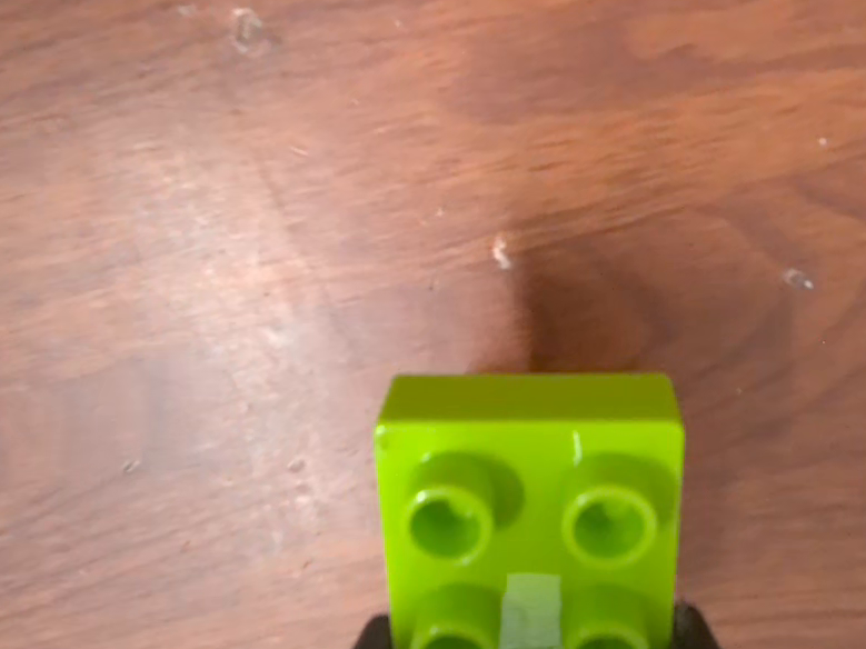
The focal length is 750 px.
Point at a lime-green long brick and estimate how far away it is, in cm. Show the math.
Position in the image: (526, 457)
Edge pixels: (391, 638), (669, 638)
Size in pixels = 669 - 391 = 278 px
Physical size ≈ 3.1 cm
Depth = focal length × physical size / size in pixels = 750 × 3.1 / 278 = 8.4 cm
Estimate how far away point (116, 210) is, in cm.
10.6
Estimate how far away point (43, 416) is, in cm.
11.5
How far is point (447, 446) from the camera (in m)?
0.077
